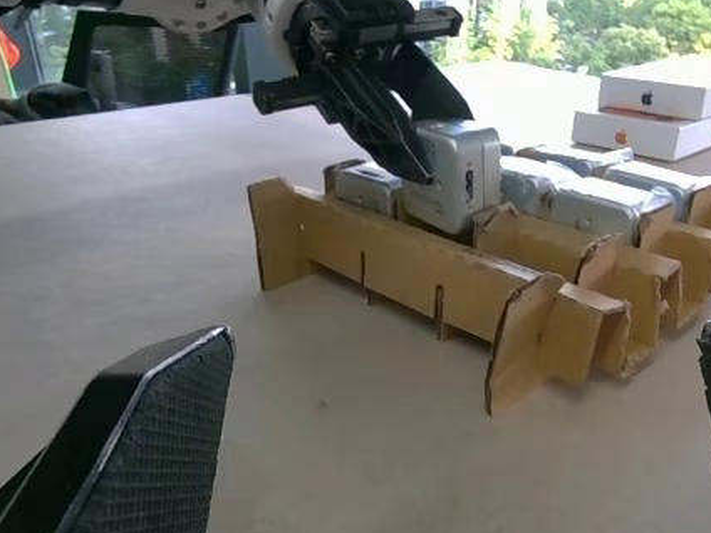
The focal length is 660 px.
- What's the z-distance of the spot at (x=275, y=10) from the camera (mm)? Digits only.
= 307
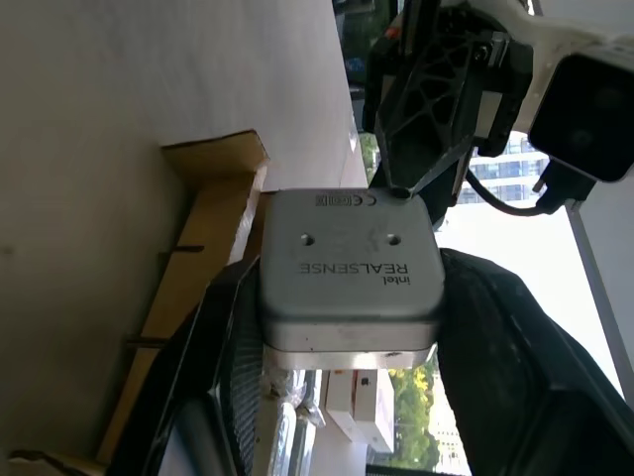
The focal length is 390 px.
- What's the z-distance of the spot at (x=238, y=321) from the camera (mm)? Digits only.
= 72
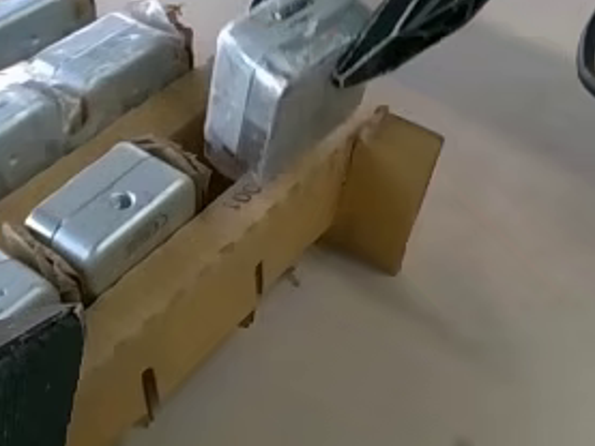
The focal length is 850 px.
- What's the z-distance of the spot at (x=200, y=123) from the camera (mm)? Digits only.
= 250
